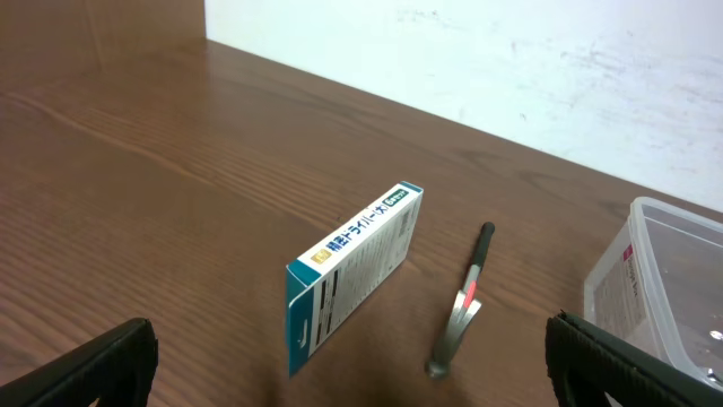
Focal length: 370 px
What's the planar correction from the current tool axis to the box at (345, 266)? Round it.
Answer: left by 1 centimeter, down by 6 centimeters
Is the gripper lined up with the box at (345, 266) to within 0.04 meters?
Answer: no
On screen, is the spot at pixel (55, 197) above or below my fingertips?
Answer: above
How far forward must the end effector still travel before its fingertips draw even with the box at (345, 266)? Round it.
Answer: 12 centimeters
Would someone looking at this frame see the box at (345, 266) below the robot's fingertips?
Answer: no
